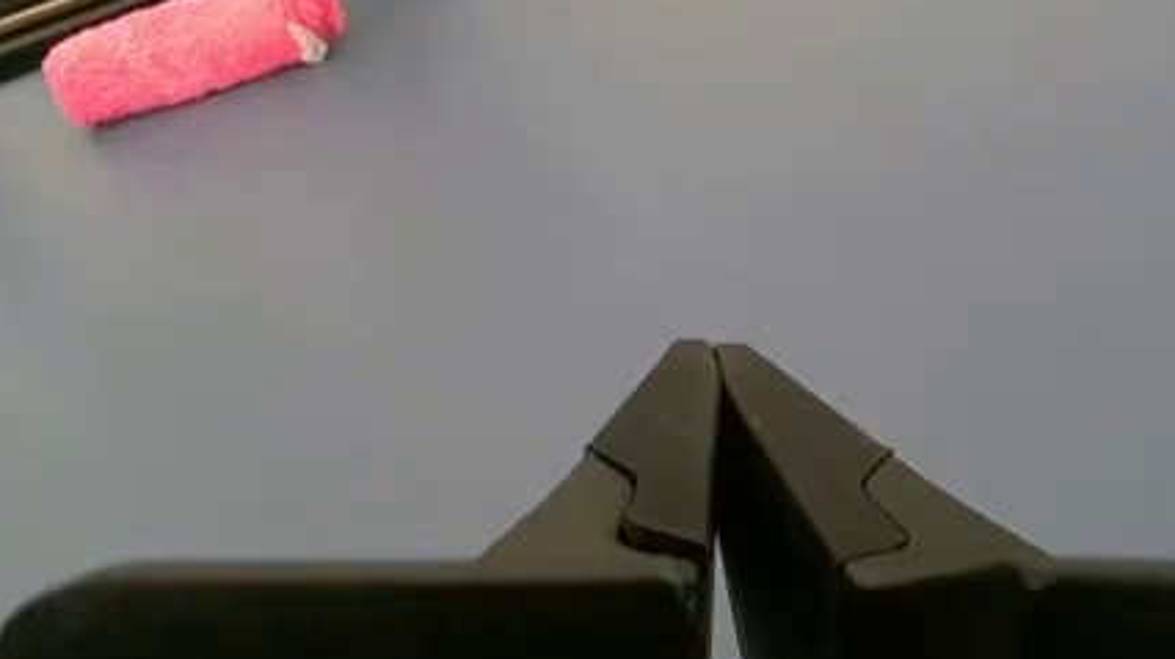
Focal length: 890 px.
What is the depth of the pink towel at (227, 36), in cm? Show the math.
Real span ≈ 16.8 cm
Opposite edges: (51, 90), (339, 2)
Span in the image = √((339 − 51)² + (90 − 2)²) = 301 px
Distance from the camera = focal length × real span / span in the image = 890 × 16.8 / 301 = 49.7 cm
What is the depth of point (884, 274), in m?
0.26
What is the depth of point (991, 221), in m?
0.27
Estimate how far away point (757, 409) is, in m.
0.08
